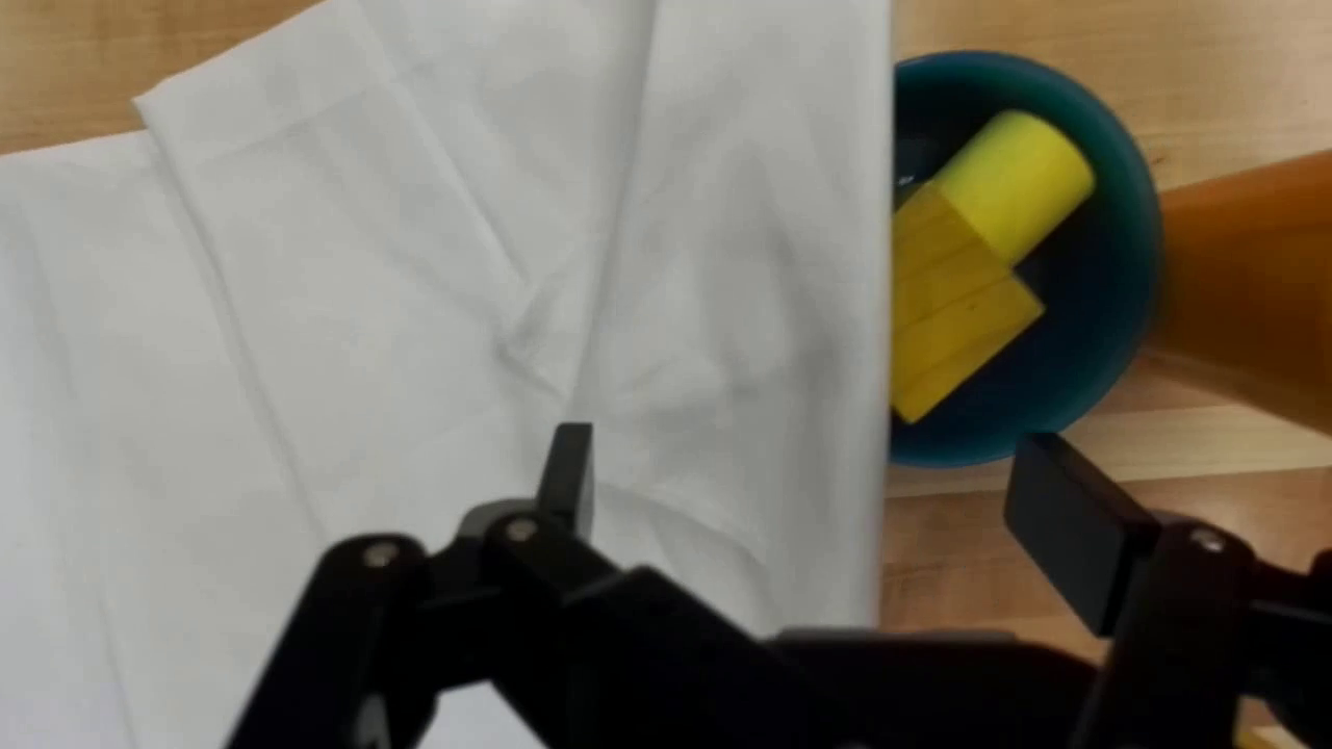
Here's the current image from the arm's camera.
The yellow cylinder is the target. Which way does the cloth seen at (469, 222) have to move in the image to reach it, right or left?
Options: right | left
right

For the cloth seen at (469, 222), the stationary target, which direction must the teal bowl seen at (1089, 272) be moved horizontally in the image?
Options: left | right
left

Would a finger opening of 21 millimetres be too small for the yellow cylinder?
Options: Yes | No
Yes

